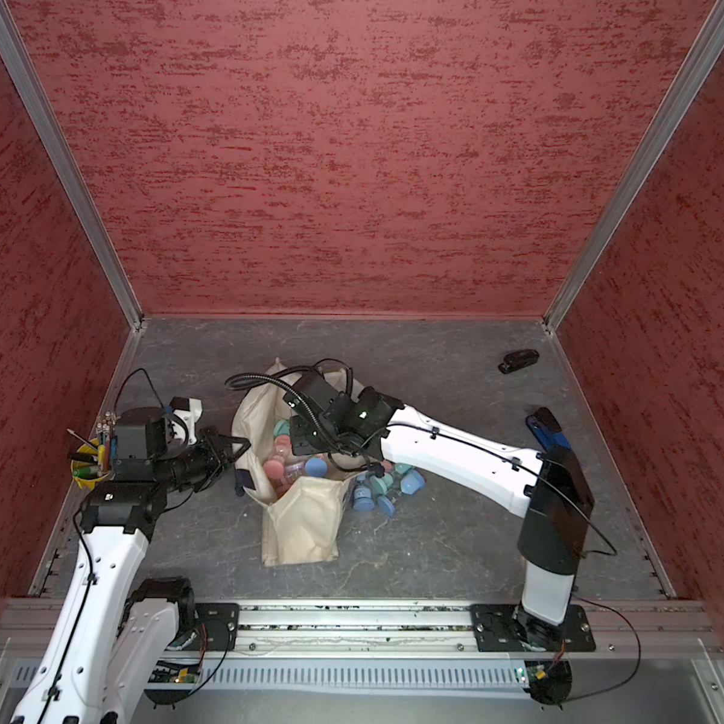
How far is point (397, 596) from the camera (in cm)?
78.7
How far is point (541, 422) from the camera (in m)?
0.982
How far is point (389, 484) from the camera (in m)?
0.900
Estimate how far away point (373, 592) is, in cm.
79.6
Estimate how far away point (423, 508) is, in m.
0.897
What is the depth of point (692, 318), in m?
0.805
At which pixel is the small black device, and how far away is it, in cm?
(514, 361), 110.0 cm
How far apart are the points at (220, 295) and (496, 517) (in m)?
0.872
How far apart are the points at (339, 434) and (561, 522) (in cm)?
27.4
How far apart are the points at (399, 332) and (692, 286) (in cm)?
62.4
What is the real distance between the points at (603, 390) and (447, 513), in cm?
51.6
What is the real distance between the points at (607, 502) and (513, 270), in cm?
58.6
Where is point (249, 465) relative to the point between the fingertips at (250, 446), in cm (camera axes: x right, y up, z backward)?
0.2, -2.9, 1.6
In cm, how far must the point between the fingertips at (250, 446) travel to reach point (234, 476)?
6.4
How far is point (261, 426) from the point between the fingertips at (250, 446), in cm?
8.4
